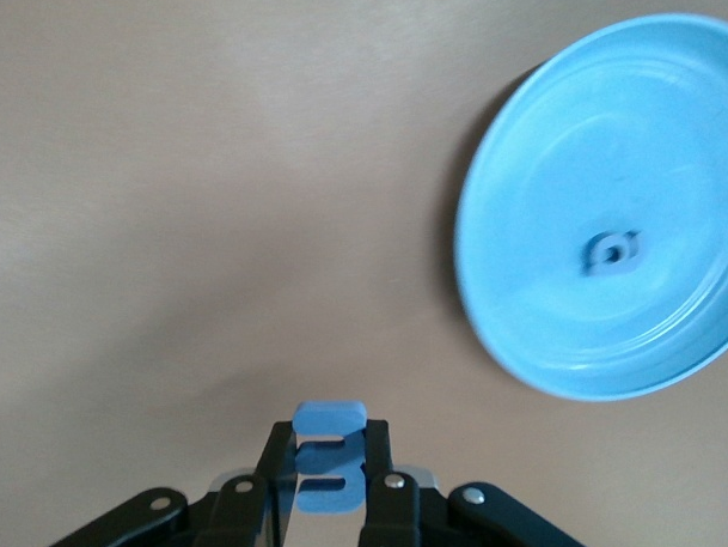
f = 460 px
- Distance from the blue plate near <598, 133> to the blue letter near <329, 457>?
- Roughly 21.3 centimeters.
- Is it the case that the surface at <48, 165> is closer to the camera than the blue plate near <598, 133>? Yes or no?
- Yes.
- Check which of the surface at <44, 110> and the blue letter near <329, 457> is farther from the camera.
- The surface at <44, 110>.
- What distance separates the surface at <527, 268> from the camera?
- Roughly 25.7 centimeters.
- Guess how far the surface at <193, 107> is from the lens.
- Roughly 21.4 centimeters.
